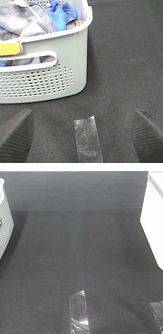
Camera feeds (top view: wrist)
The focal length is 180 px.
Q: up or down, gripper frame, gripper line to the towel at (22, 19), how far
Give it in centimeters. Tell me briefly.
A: The towel at (22, 19) is 4.2 cm up.
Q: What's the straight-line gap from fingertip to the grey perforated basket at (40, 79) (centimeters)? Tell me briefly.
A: Looks like 25.4 cm.
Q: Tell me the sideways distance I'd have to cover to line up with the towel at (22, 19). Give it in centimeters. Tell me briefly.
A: It comes to 14.4 cm left.
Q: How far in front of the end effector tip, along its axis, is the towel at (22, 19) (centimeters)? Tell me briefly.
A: 36.6 cm.
